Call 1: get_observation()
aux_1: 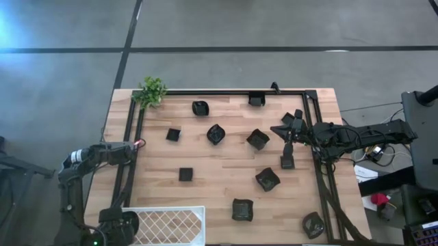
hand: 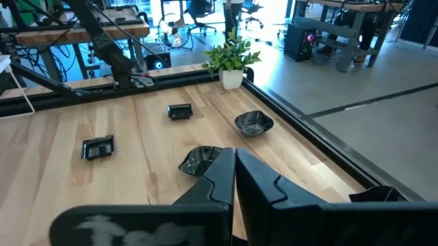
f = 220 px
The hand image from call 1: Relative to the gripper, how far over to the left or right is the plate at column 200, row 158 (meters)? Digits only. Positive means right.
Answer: -0.045
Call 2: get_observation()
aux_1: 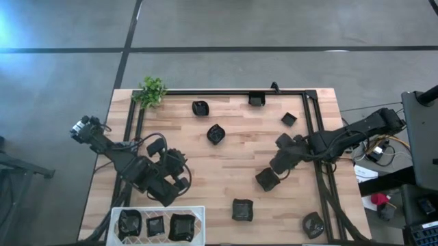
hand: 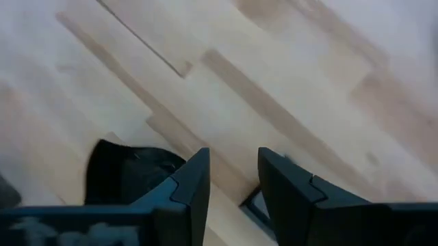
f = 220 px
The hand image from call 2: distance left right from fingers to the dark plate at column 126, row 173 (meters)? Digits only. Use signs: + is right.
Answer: -0.100
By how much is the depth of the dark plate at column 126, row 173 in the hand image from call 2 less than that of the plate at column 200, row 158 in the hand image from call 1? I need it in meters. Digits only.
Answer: 0.212
